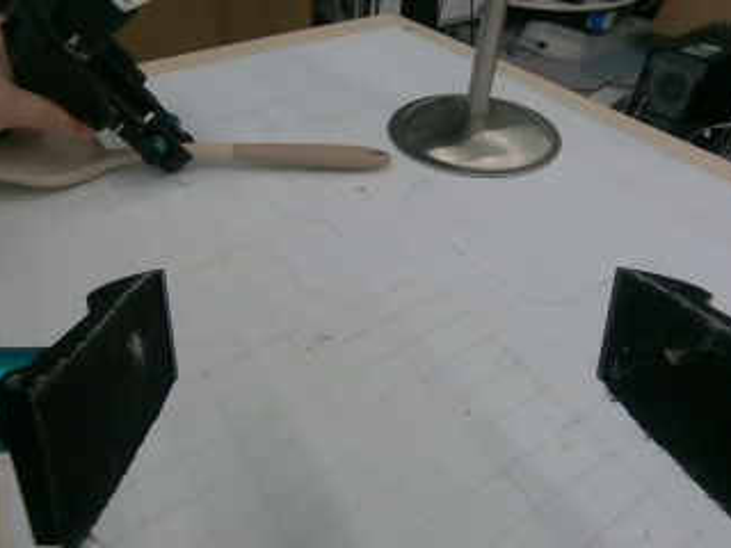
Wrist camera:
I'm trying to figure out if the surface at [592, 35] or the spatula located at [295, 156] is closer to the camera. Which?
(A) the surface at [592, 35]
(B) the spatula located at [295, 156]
(B) the spatula located at [295, 156]
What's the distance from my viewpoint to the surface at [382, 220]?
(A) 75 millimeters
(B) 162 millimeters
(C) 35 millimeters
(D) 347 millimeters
(D) 347 millimeters
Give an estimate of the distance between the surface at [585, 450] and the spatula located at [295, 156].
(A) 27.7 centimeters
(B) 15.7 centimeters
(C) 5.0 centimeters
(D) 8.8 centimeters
(A) 27.7 centimeters
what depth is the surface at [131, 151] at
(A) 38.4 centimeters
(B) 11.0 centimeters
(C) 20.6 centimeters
(A) 38.4 centimeters
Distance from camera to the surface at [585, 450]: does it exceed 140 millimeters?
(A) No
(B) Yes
(B) Yes
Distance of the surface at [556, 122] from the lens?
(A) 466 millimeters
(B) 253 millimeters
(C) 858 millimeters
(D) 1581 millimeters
(A) 466 millimeters
